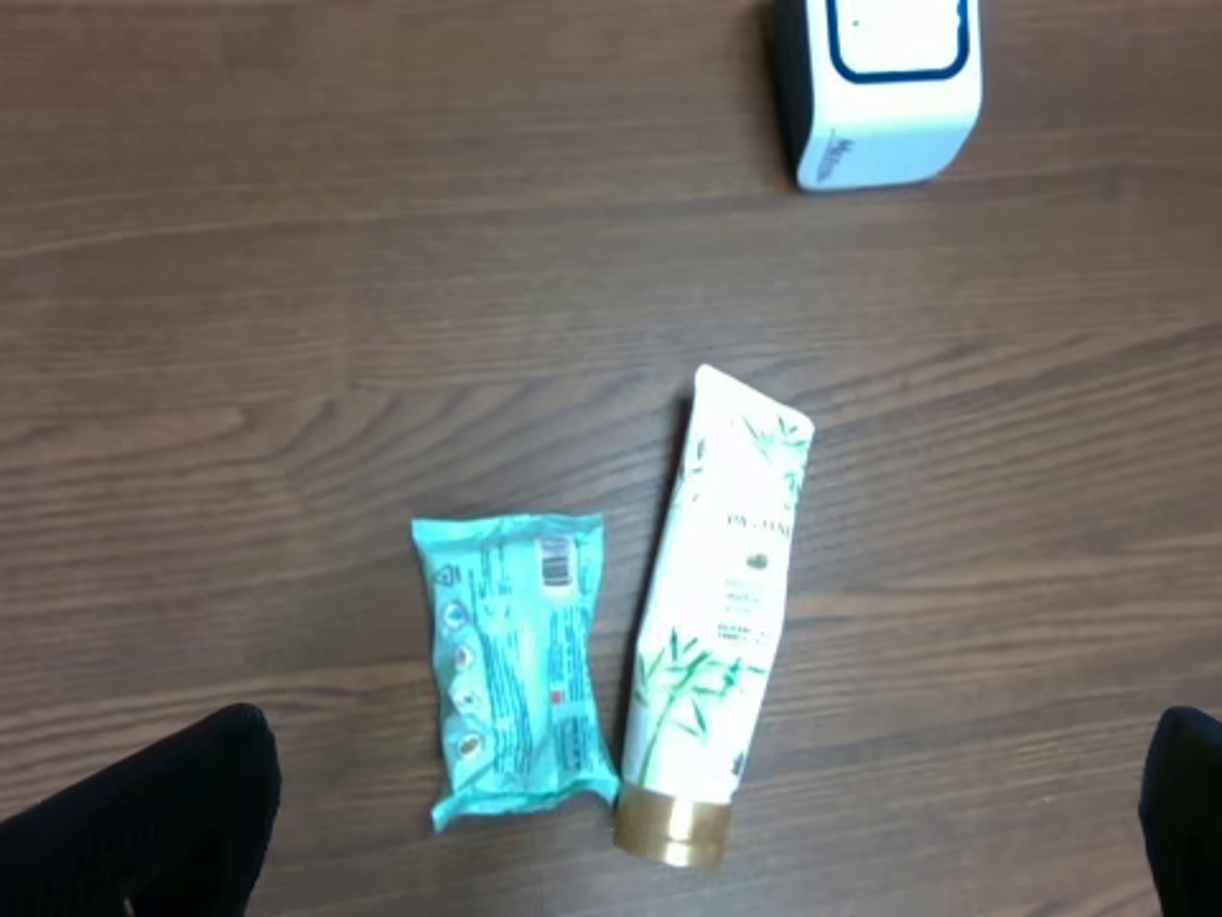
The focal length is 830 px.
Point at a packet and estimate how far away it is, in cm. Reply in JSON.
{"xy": [515, 564], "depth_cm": 36.8}
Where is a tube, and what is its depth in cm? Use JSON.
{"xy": [711, 620], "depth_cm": 36.1}
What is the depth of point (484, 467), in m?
0.391
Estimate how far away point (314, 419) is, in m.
0.381
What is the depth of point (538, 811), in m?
0.366
